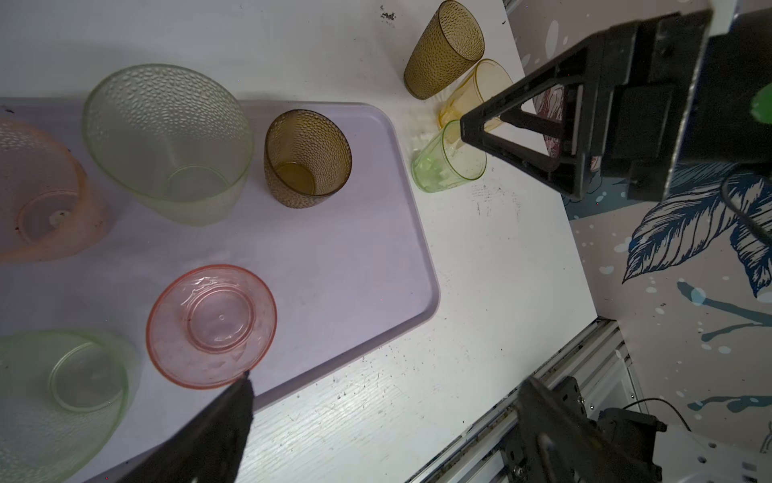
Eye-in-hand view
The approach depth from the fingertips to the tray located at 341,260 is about 20.3cm.
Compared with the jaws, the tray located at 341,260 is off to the left.
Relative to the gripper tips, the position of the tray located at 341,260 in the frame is higher.
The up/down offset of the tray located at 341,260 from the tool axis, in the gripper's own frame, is 7.5cm down.
